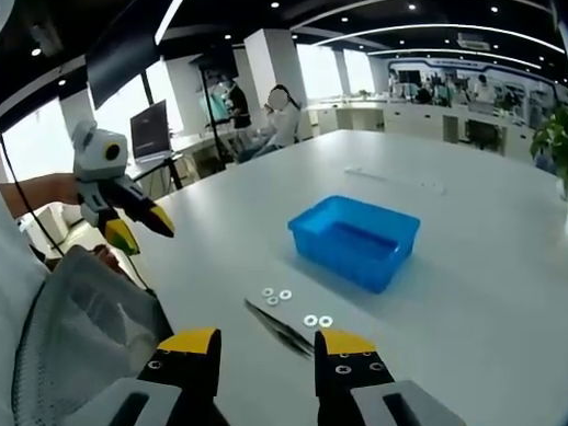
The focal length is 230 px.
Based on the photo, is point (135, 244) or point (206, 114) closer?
point (135, 244)

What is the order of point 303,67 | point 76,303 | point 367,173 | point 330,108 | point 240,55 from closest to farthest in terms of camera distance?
point 76,303
point 367,173
point 330,108
point 240,55
point 303,67

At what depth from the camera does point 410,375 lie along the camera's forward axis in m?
0.158

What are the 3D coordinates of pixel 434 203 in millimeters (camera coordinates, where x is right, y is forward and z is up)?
(325, 423, 26)

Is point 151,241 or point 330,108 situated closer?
point 151,241

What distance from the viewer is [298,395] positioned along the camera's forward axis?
166mm

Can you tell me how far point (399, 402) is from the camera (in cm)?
4.1

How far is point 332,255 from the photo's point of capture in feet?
0.984

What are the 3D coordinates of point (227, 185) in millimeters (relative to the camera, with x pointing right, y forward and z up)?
(-180, 727, 89)

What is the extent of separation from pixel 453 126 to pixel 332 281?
9.271 ft

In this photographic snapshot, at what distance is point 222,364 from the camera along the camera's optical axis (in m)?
0.206

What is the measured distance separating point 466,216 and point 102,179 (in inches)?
24.42

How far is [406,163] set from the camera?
64.5 cm

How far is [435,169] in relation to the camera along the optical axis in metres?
0.581

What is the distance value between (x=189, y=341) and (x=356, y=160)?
746 millimetres

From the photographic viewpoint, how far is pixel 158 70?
3230mm

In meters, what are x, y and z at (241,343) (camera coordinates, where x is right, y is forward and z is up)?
(-0.046, 0.230, -0.148)

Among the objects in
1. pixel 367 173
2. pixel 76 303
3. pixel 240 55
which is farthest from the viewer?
pixel 240 55

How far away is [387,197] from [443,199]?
0.136m

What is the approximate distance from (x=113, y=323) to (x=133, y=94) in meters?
4.247

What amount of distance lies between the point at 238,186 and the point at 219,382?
573 millimetres

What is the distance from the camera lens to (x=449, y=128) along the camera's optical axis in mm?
1999
